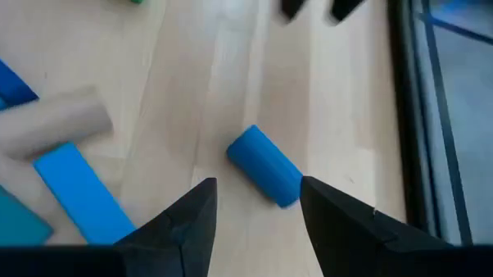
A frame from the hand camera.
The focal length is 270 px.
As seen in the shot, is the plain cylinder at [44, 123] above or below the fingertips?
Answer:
above
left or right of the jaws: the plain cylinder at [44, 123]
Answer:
left
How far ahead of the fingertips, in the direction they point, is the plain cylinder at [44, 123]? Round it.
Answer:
2 in
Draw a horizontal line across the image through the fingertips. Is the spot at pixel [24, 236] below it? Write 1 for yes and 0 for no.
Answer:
1
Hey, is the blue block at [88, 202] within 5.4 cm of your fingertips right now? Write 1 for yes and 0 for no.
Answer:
0
